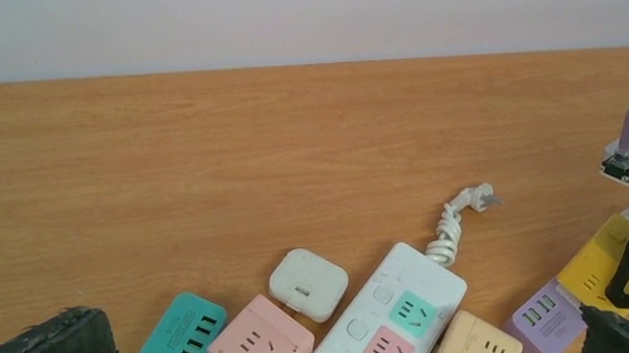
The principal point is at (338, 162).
Query: Estimate the position of the purple power strip with respect to the gripper's fingertips: three numbers x, y, z in centimetres, camera axes x right, y down, z forward.
Result: [18.8, 11.0, 34.4]
Query: what's the x/y/z offset of the adapter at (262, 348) from the fingertips in centimetres? camera axes: x right, y down, z forward
Result: [-5.8, 10.6, 27.5]
